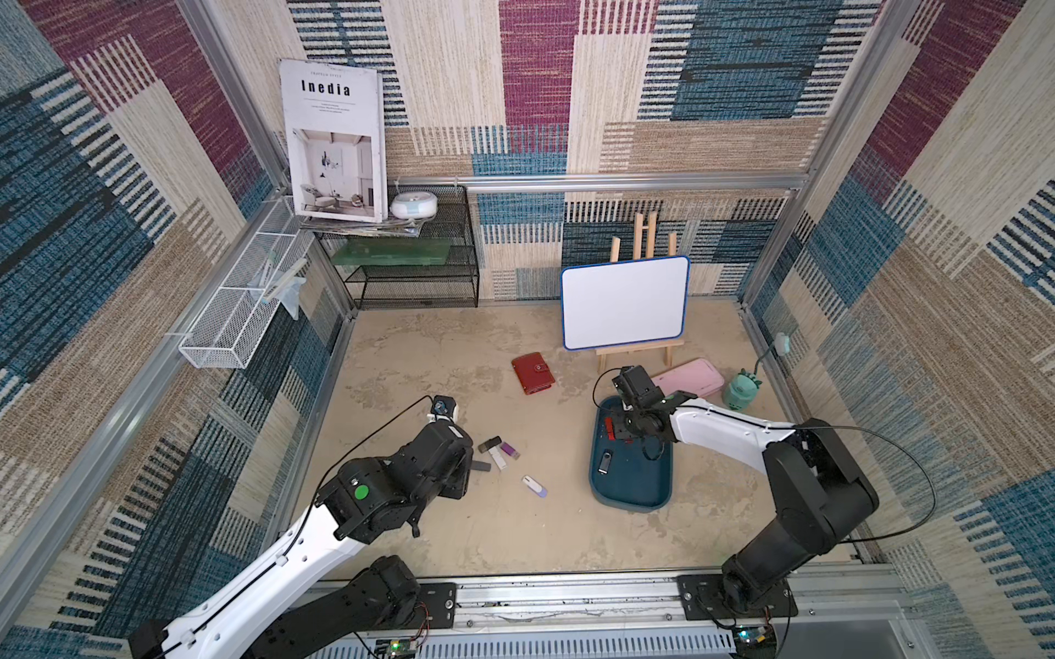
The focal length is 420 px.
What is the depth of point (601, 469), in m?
0.90
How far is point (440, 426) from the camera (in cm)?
52.8
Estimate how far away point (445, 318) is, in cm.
120.0
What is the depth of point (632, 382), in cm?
74.6
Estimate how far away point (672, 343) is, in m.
1.03
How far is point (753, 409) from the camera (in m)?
1.00
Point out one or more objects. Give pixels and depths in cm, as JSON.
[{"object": "wooden easel", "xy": [600, 354], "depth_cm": 103.7}, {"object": "red leather wallet", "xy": [536, 377], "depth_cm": 105.8}]
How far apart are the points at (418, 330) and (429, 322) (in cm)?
3.9
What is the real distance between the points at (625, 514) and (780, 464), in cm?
45.4
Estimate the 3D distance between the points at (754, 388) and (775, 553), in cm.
44.0
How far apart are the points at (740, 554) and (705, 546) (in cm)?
17.4
